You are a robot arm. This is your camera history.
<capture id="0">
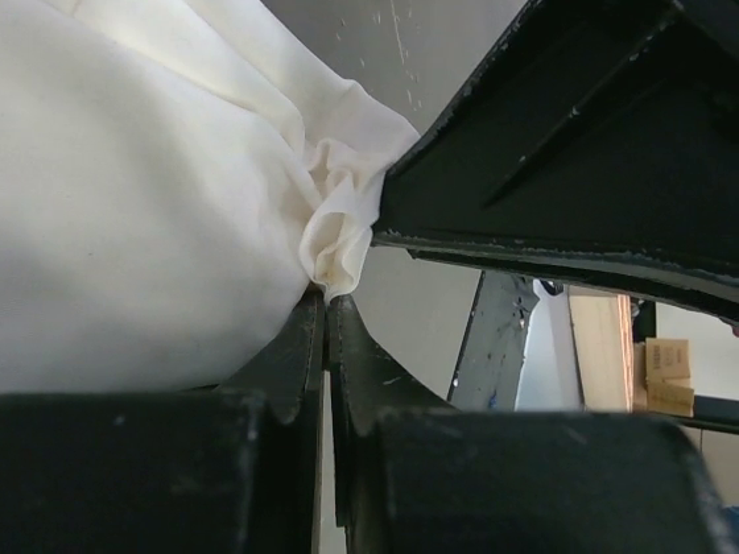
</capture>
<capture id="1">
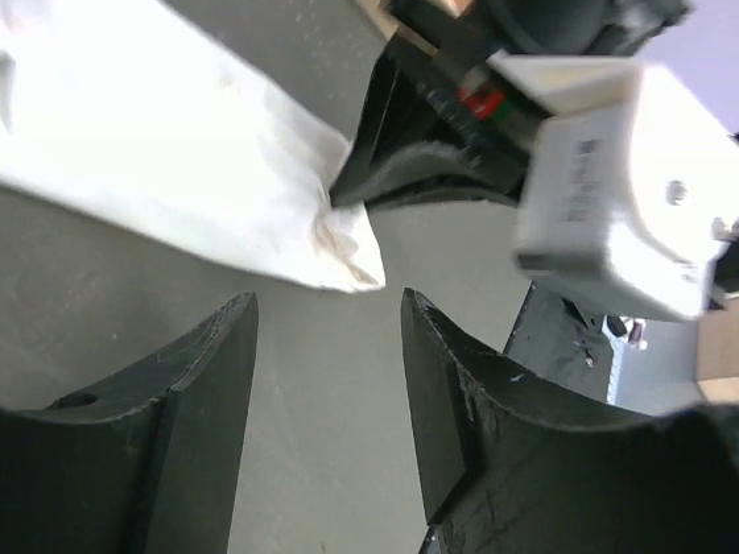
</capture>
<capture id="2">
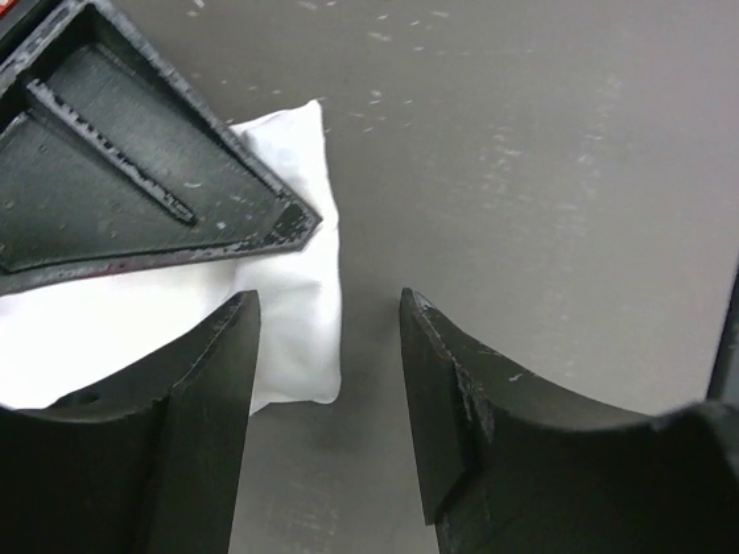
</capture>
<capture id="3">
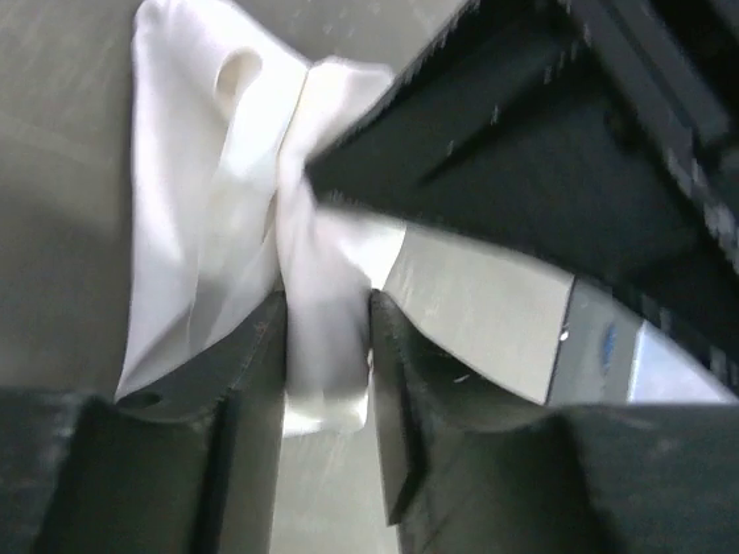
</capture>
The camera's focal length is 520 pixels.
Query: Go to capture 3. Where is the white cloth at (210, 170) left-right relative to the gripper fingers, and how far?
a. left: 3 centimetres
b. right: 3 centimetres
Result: a
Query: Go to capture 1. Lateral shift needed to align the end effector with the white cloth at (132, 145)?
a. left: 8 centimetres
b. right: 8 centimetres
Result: a
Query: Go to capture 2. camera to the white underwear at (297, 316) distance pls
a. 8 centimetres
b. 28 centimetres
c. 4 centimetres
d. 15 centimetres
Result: d
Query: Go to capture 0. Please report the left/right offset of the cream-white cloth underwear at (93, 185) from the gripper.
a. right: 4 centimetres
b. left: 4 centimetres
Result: b
